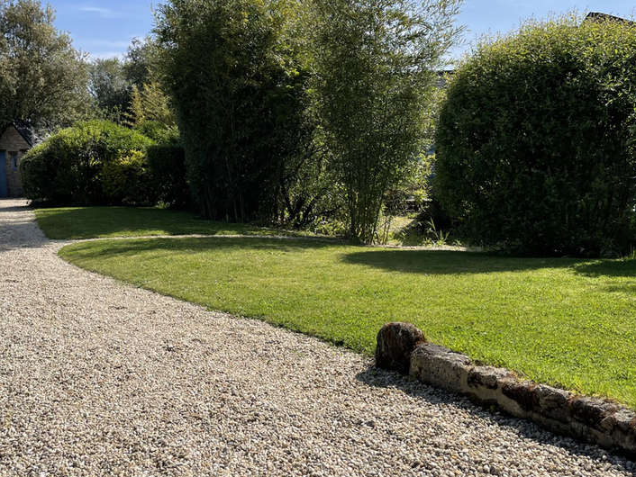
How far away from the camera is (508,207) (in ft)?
29.0

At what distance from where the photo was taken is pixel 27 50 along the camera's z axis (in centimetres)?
3380

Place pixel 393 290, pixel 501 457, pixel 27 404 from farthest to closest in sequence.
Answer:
1. pixel 393 290
2. pixel 27 404
3. pixel 501 457

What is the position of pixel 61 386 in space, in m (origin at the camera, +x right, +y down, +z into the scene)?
(-1.69, 0.97, 3.82)

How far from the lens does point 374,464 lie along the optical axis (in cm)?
285

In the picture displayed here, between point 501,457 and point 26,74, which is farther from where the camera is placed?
point 26,74

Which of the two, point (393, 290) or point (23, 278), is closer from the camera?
point (393, 290)

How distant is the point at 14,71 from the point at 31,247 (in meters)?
27.3

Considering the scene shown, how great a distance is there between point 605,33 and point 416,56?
3.21m

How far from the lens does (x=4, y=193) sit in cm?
3126

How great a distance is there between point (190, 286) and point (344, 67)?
585 cm

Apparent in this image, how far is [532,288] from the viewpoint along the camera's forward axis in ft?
19.8

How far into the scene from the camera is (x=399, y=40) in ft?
35.5

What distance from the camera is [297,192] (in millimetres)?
14179

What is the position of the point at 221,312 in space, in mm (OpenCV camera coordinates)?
(-952, 723, 5738)

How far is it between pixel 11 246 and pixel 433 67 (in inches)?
327

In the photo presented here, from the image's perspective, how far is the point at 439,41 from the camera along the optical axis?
10828 mm

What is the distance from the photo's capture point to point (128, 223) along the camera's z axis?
13308mm

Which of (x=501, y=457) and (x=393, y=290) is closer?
(x=501, y=457)

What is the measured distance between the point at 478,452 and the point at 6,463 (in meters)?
2.29

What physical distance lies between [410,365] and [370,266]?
12.7 feet

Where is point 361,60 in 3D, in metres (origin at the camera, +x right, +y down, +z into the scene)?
(0.81, -3.32, 10.77)

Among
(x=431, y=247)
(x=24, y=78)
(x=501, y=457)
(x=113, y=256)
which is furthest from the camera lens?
(x=24, y=78)
